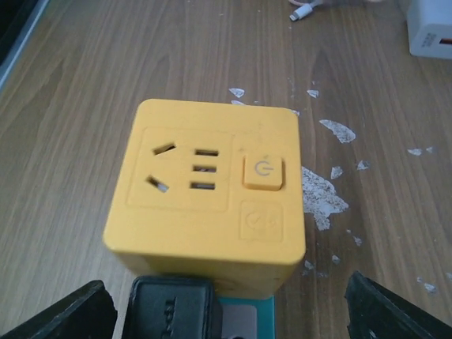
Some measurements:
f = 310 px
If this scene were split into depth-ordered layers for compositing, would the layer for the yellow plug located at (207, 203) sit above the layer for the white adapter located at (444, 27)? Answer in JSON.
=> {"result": "yes"}
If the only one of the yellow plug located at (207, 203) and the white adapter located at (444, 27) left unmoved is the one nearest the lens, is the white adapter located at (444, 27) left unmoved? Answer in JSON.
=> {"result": "no"}
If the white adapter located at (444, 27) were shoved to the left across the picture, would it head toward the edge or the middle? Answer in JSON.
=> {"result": "the middle"}
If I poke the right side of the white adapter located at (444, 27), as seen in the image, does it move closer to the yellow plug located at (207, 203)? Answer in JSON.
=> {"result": "yes"}
